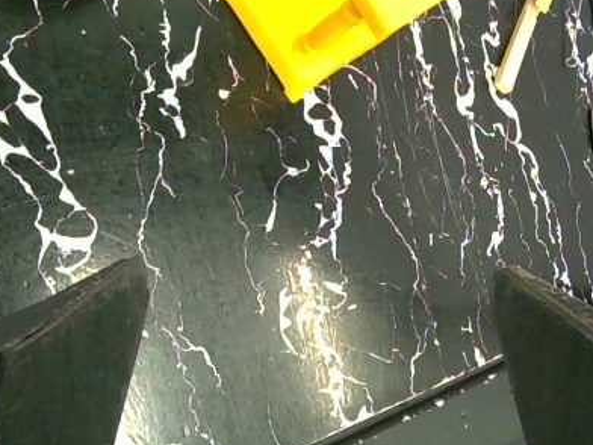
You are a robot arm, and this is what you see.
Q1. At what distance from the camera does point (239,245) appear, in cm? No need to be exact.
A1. Maybe 32 cm.

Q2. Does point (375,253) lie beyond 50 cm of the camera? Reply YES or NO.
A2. NO

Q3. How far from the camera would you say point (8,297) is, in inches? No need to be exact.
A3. Around 10 in.

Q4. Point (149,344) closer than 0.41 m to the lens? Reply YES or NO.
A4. YES

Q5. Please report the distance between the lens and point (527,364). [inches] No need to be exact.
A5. 5 in from the camera.

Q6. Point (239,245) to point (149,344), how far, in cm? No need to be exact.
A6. Around 7 cm, point to point.

